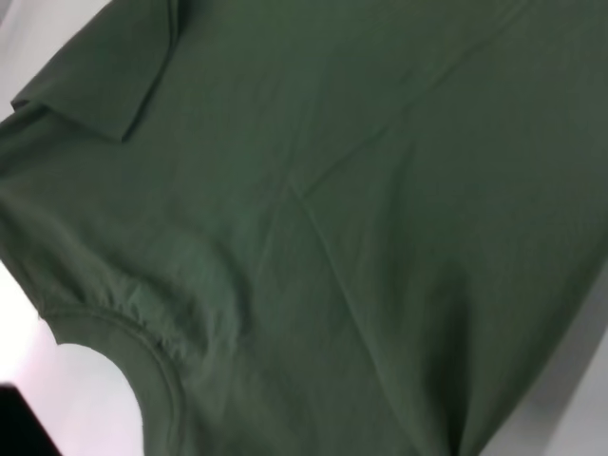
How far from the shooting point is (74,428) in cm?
42.9

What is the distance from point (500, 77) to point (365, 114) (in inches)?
2.87

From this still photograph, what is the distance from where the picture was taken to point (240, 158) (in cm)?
36.4

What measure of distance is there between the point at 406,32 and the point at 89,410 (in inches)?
13.27

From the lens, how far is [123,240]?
41.6cm

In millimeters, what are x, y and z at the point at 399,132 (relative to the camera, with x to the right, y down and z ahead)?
(45, -49, 291)

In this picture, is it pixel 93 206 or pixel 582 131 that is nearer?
pixel 582 131

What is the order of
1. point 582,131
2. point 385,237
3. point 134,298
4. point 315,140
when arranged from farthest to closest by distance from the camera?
point 134,298 → point 315,140 → point 385,237 → point 582,131

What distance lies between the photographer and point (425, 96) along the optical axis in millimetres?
286

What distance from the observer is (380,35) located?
31.9 centimetres

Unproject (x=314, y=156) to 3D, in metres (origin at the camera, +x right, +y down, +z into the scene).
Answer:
(0.003, -0.042, 0.323)

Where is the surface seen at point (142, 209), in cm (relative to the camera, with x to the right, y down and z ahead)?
(-12.1, -1.5, 41.7)

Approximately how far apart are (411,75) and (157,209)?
20.4 cm

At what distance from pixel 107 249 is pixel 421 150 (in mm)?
253

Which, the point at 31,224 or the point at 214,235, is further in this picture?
the point at 31,224

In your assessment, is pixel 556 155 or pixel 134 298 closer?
pixel 556 155

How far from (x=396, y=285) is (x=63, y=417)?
30.6 cm

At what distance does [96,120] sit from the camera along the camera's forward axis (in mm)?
487

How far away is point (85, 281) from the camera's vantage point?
0.433m

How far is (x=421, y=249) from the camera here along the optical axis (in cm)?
26.5

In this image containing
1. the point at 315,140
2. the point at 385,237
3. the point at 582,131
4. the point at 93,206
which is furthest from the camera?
the point at 93,206

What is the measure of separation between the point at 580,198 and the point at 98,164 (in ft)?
1.234

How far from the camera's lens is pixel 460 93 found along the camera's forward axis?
274 mm
